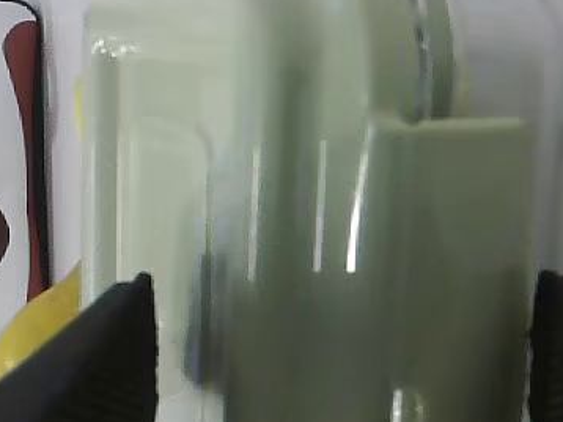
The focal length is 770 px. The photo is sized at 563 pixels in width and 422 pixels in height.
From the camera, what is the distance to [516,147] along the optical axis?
0.096 m

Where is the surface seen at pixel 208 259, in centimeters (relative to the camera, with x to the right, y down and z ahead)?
(-1.1, 0.7, 11.5)

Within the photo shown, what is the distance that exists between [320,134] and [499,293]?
0.032 meters

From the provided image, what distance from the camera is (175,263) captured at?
0.417ft

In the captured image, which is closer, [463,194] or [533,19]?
[463,194]

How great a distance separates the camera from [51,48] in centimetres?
39.2

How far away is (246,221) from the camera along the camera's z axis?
0.102 metres

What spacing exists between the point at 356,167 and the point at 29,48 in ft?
1.131

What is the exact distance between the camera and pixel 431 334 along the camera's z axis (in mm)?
94

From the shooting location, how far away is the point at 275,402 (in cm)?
10.4

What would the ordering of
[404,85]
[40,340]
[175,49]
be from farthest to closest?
[40,340], [175,49], [404,85]

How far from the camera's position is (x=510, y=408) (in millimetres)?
109

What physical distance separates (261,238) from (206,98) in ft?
0.078

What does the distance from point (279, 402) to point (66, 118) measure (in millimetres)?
304

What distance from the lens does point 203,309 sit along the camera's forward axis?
11.8cm

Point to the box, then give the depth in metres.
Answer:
[320,241], 0.095 metres

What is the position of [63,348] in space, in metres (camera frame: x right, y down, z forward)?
(-0.026, 0.016, 0.097)

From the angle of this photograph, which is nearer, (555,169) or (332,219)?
(332,219)
